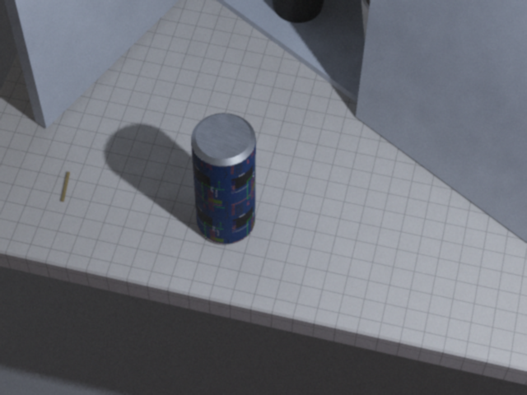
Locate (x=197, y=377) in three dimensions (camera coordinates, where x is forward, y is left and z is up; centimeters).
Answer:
(167.8, 9.3, -25.2)

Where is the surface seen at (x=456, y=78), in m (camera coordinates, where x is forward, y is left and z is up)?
(0.994, -0.160, 0.099)

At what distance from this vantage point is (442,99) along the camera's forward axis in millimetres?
1028

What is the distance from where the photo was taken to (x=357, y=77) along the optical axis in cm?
116.8

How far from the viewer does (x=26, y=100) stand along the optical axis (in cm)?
116.0

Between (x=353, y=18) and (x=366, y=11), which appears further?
(x=353, y=18)

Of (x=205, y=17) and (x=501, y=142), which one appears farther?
(x=205, y=17)

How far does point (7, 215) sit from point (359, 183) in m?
0.32

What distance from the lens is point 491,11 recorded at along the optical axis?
0.91m

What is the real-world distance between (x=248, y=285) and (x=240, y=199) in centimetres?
8.5

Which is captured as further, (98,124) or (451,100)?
(98,124)

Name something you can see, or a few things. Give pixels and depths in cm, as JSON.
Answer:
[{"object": "can", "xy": [224, 177], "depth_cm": 97.9}]

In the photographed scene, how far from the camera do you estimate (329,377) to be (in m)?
1.68

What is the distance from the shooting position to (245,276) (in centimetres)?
105.9

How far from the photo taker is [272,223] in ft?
3.57

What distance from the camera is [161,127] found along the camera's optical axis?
114.4cm

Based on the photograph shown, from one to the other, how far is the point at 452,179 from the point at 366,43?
0.15 metres

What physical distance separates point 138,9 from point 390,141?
0.28 meters
